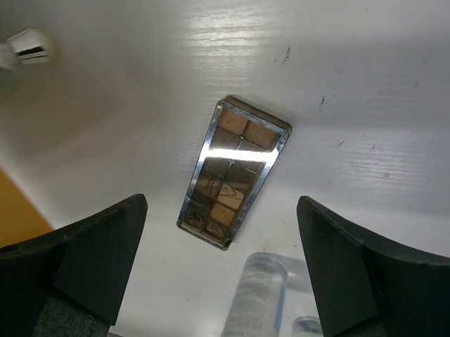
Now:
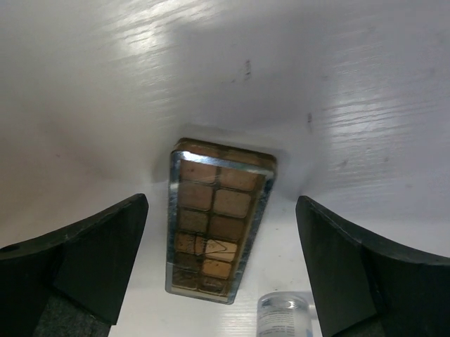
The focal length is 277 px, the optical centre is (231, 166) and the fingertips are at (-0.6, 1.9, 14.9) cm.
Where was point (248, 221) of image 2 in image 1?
[258, 177]
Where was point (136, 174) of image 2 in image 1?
[187, 114]
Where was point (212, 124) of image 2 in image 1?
[252, 90]
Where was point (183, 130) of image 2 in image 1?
[231, 89]
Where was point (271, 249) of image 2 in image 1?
[270, 208]
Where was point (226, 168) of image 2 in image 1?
[253, 122]
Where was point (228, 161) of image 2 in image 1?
[256, 116]
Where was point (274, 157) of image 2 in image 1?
[291, 125]
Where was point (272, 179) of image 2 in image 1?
[285, 142]
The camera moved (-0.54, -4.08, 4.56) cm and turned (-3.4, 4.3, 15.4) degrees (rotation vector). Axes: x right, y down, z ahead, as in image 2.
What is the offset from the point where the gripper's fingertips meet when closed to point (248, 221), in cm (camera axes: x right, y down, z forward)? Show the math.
Same point in image 1: (258, 177)
Lens distortion: small
Without the rotation = (258, 177) rotated by (3.4, -4.3, -15.4) degrees = (237, 156)
Disparity in y = 156 − 221 = -65 px
Pixels from centre = 156 − 166 = -10 px
Depth = (focal length × move down − pixels from centre × move ahead) / disparity = (277 × (-4.08) − (-10) × 4.56) / (-65) = (-1130.16 − (-45.6)) / (-65) = -1084.56 / (-65) = 16.7 cm
Right of the camera = (x − centre x) × depth / focal length = (248 − 231) × 16.7 / 277 = 1.0 cm
Down from the camera = (y − centre y) × depth / focal length = (221 − 166) × 16.7 / 277 = 3.3 cm
From the fingertips = (right, down, depth) − fingertips = (1.0, 3.3, 16.7) − (-0.6, 1.9, 14.9) = (1.6, 1.4, 1.8) cm
Is that point where the fingertips would close? no
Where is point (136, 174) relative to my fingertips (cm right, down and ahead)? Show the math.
Same point in image 1: (187, 114)
Lens distortion: small
Without the rotation = (187, 114) rotated by (3.4, -4.3, -15.4) degrees = (150, 113)
Disparity in y = 113 − 174 = -61 px
Pixels from centre = 113 − 166 = -53 px
Depth = (focal length × move down − pixels from centre × move ahead) / disparity = (277 × (-4.08) − (-53) × 4.56) / (-61) = (-1130.16 − (-241.68)) / (-61) = -888.48 / (-61) = 14.6 cm
Right of the camera = (x − centre x) × depth / focal length = (136 − 231) × 14.6 / 277 = -5.0 cm
Down from the camera = (y − centre y) × depth / focal length = (174 − 166) × 14.6 / 277 = 0.4 cm
From the fingertips = (right, down, depth) − fingertips = (-5.0, 0.4, 14.6) − (-0.6, 1.9, 14.9) = (-4.4, -1.5, -0.3) cm
Is that point where the fingertips would close? maybe
